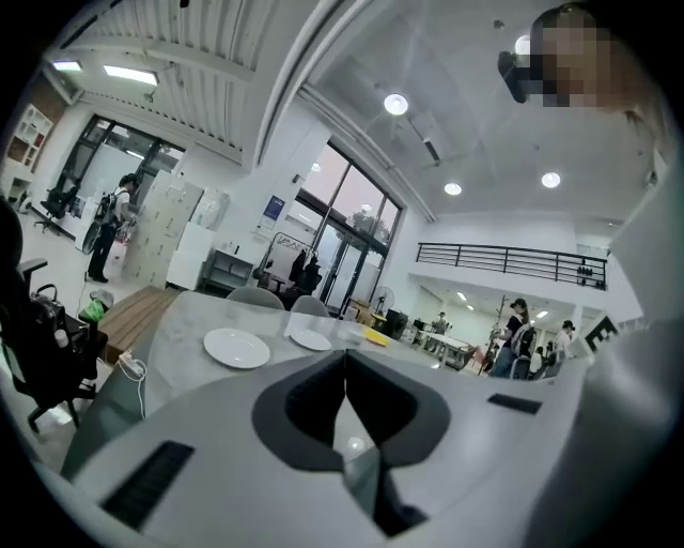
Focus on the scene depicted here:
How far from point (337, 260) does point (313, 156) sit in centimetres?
271.9

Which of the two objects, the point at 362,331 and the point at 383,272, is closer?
the point at 362,331

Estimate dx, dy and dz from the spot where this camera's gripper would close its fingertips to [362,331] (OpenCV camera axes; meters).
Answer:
(0.118, 0.326, 0.887)

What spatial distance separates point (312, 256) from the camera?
3.421m

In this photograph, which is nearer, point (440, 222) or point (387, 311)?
point (387, 311)

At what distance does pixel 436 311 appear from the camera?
22.371ft

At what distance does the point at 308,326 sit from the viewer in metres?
0.690

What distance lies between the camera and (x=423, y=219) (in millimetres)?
6092

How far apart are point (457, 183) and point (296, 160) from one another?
4670 millimetres

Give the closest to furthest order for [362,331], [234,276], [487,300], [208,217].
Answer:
[362,331], [208,217], [234,276], [487,300]

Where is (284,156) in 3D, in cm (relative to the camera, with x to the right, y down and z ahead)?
(-126.7, -250.8, 295.4)

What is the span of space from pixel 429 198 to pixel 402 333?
16.079 ft

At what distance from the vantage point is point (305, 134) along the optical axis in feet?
10.113

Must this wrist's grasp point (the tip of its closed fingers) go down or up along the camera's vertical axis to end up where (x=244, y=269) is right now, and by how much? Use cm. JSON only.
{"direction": "up", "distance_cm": 11.0}

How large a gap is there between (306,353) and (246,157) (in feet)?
10.412

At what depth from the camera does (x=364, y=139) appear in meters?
3.578

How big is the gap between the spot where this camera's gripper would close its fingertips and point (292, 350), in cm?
39.3

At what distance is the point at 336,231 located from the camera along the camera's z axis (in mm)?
4315

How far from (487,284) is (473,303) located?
185.9 cm

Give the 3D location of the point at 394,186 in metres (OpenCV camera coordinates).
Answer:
(1.708, -2.829, 4.840)

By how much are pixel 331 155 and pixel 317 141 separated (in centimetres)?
65.7

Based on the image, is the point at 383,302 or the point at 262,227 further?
the point at 383,302

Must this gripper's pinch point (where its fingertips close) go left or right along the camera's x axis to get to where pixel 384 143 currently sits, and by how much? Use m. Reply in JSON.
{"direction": "right", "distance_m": 1.163}

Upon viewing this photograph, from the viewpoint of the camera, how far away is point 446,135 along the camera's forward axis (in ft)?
9.257

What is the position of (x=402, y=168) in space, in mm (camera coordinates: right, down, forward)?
(1866, -3275, 4416)

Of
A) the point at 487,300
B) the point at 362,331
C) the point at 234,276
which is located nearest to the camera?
the point at 362,331

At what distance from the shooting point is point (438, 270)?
5028 mm
